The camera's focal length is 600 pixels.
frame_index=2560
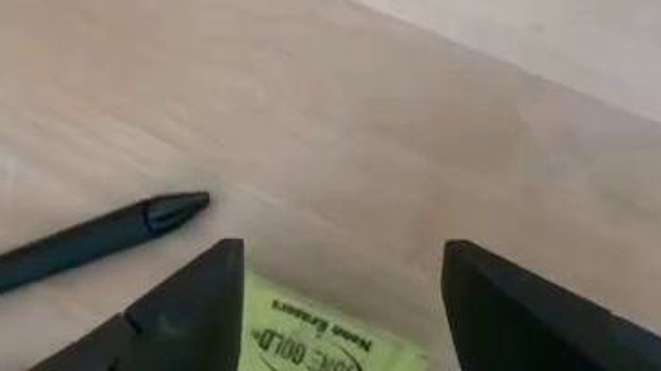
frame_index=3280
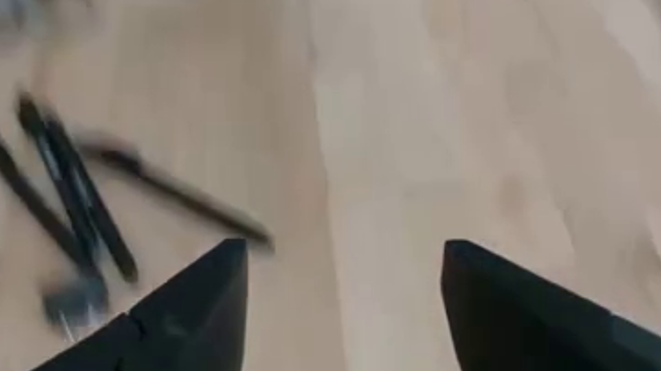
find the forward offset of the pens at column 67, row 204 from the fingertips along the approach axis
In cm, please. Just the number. 22
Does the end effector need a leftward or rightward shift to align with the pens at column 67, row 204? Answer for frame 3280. left
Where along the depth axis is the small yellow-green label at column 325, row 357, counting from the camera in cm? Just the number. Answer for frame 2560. 12
